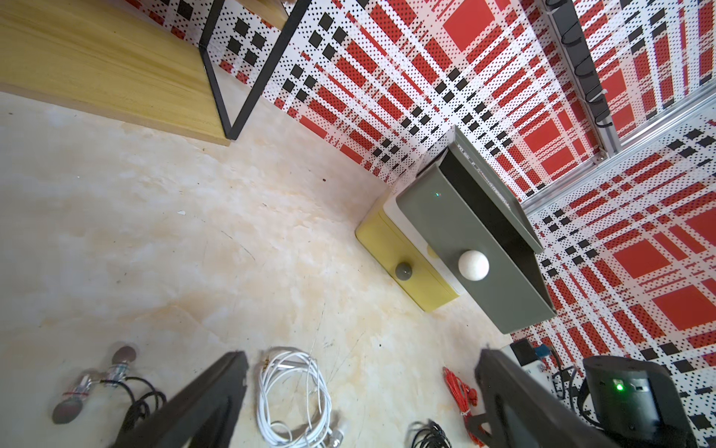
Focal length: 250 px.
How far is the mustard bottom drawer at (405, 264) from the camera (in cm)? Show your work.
Physical size ≈ 20.0 cm
Edges: (366, 215), (439, 306)
Apparent size = √((439 − 366)² + (306 − 215)²) = 117 px
Distance from the camera = focal length × physical size ÷ apparent size = 250 × 20.0 ÷ 117 = 42.7 cm
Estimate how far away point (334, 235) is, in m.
0.408
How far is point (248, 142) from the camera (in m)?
0.391
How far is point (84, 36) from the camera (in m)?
0.283
